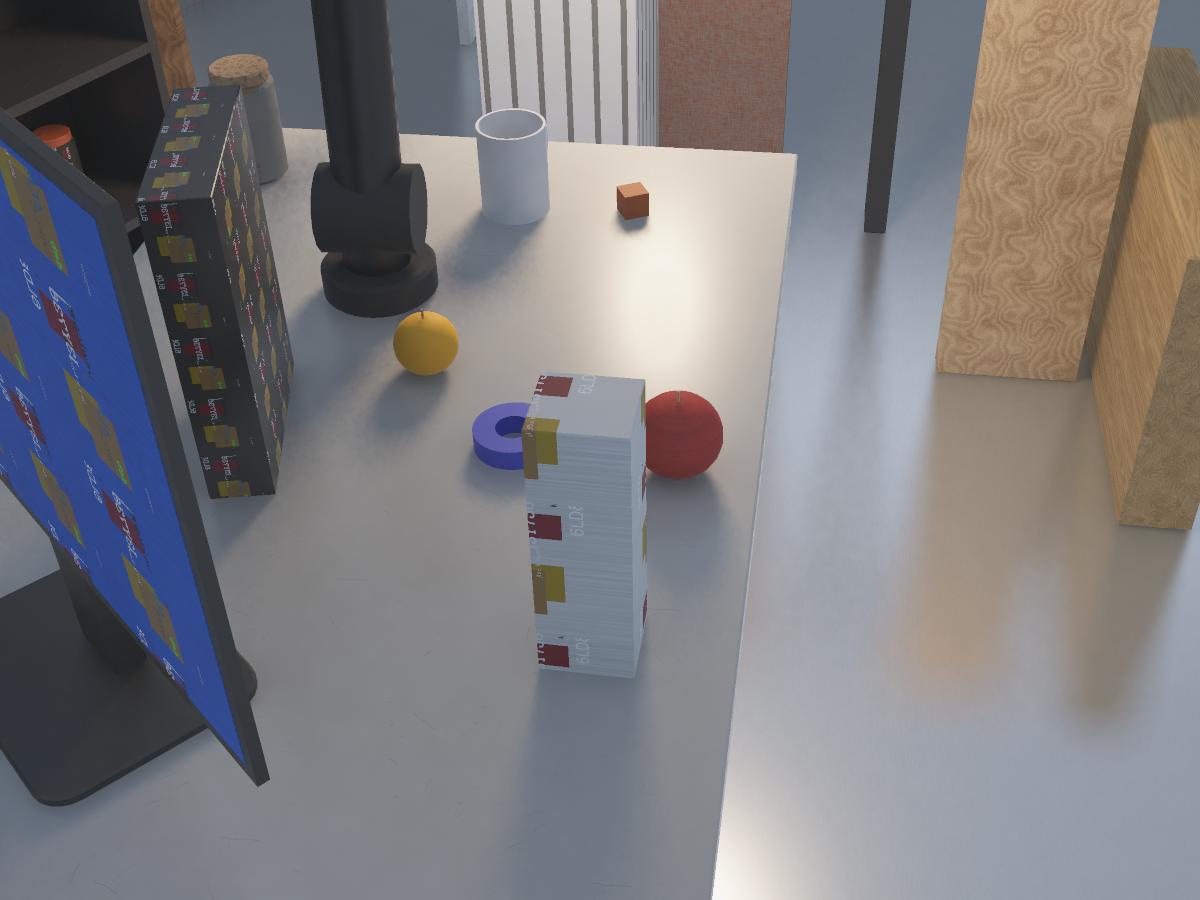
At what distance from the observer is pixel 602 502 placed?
3.111 ft

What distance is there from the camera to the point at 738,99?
9.907ft

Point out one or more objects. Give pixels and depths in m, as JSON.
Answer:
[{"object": "cube", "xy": [632, 200], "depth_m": 1.560}]

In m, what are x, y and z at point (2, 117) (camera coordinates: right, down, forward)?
(-0.266, -0.148, 0.643)

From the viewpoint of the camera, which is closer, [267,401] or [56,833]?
[56,833]

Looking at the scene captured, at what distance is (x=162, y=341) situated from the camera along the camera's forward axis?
1410 millimetres

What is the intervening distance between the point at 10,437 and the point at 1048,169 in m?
2.134

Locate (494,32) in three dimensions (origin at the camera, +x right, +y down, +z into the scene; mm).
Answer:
(-195, -773, 2676)

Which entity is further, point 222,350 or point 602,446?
point 222,350

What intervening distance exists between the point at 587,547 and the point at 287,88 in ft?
11.169

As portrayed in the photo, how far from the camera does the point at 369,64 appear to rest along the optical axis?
1.314 m

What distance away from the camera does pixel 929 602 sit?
2.423 m

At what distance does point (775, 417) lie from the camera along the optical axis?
9.292 feet

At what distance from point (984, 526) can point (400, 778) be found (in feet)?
5.856

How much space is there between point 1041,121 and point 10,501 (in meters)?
1.962

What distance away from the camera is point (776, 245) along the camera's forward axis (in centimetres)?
152.3

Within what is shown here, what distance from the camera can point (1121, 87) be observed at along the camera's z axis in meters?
2.507

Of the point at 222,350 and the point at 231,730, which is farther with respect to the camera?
the point at 222,350
